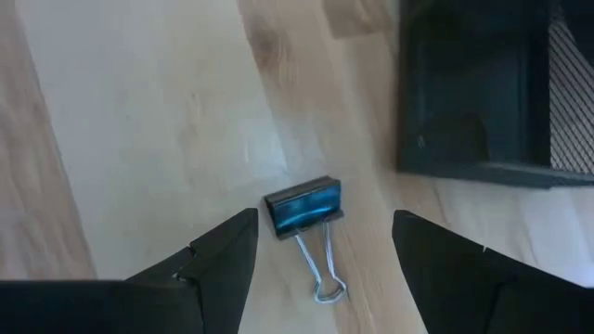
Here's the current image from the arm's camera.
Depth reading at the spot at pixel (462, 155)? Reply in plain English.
Maybe 16.8 cm.
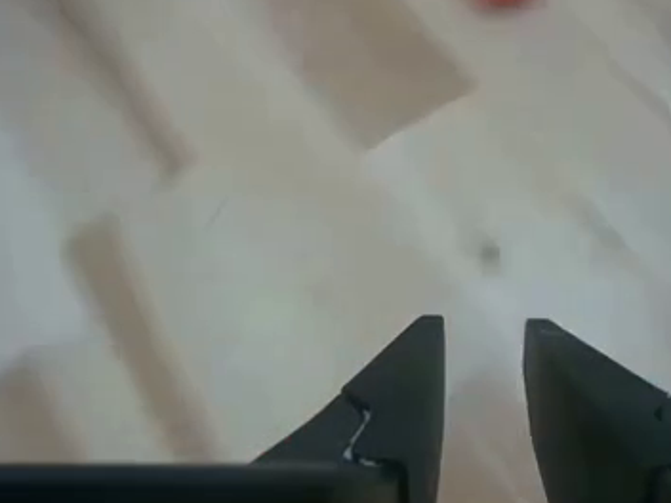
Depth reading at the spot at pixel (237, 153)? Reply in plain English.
Maybe 19.7 cm.
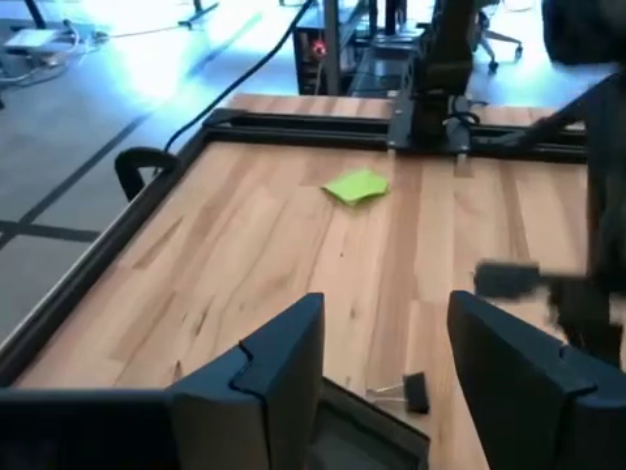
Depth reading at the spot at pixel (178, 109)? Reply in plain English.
Maybe 283.9 cm.
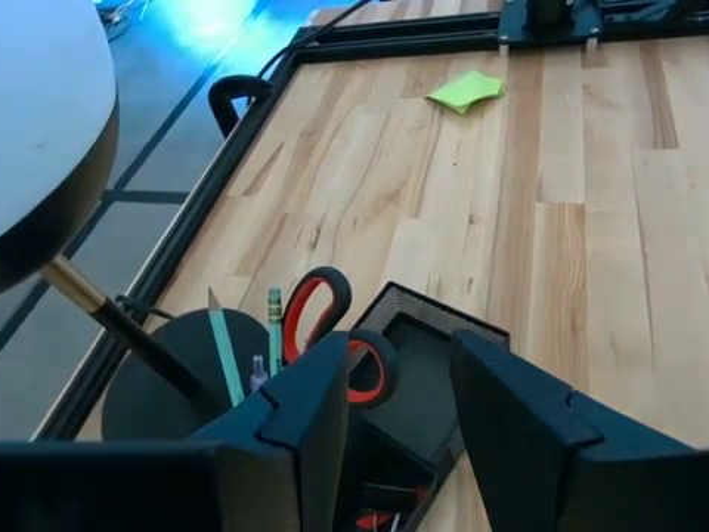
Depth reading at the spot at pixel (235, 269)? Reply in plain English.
Maybe 49.2 cm.
